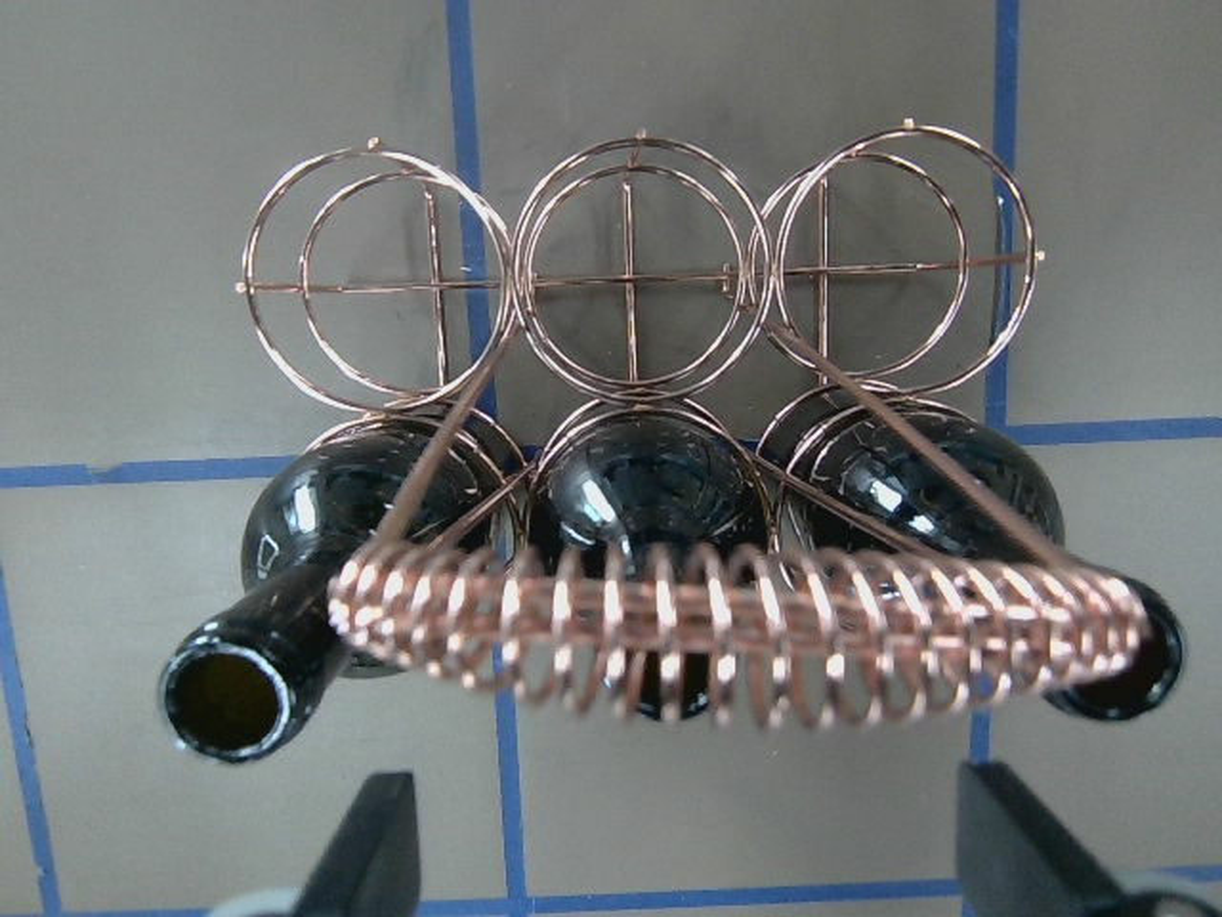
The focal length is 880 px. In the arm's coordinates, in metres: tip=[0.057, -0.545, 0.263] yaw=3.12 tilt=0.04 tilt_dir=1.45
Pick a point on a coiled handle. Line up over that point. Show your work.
Coiled handle: at (863, 639)
Where the gripper would land: (643, 508)
Offset right in the image ≈ 0.015 m
Offset up in the image ≈ 0.049 m (as if seen from straight overhead; perspective puts the point's pixel below the landing spot)
Image right, in the arm's axes = (cos(yaw), sin(yaw)) = (cos(3.12), sin(3.12)) = (-1.000, 0.022)
Image up, in the arm's axes = (-sin(yaw), cos(yaw)) = (-0.022, -1.000)
Move = offset right × image right + offset up × image up = 0.015 × (-1.000, 0.022) + 0.049 × (-0.022, -1.000) = (-0.016, -0.049) m
New position = tip + move = (0.057, -0.545) + (-0.016, -0.049) = (0.041, -0.594) m
Distance to move = √((-0.016)² + (-0.049)²) = 0.052 m
Lined up already (within 0.02 m)? 0.052 ≥ 0.02, so no
